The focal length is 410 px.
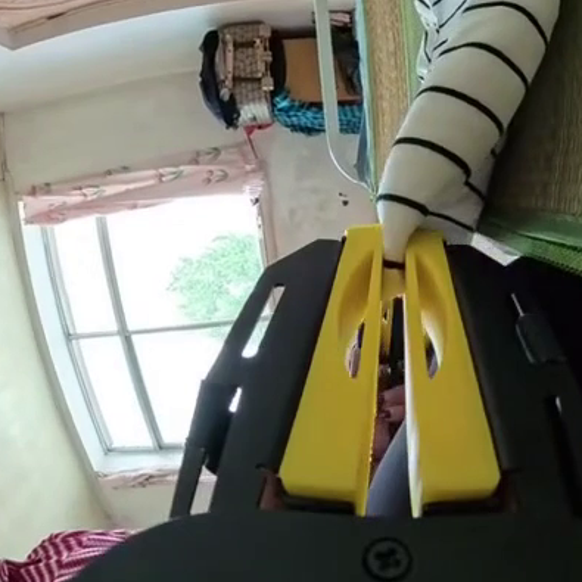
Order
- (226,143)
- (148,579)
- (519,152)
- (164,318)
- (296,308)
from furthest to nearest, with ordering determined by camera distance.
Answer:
(164,318)
(226,143)
(519,152)
(296,308)
(148,579)

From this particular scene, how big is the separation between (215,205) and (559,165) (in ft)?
8.724

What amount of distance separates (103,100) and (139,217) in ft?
2.637

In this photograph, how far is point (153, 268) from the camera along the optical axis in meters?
2.925

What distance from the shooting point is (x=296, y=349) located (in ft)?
0.277

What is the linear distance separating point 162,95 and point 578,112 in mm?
2680

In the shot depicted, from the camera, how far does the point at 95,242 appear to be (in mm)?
2919

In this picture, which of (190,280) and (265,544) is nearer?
(265,544)

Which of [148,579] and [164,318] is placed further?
[164,318]

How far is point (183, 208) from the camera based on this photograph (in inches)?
107.78

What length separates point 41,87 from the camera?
7.128ft

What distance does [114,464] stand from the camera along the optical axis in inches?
136.77

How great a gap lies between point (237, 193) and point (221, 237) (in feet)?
1.376

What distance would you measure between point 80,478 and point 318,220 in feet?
10.011

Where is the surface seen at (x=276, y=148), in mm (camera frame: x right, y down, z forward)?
(-111, -849, 2425)

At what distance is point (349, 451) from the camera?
6.8cm

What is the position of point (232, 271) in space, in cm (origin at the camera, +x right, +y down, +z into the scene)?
(-40.8, -12.4, 287.4)

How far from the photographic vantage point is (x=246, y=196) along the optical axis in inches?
100.05

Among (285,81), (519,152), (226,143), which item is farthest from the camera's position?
(226,143)

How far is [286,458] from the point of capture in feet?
0.225

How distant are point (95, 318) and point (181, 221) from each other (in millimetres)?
1108

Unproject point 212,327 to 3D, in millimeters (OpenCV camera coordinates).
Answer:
(-571, 270, 3047)

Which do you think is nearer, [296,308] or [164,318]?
[296,308]
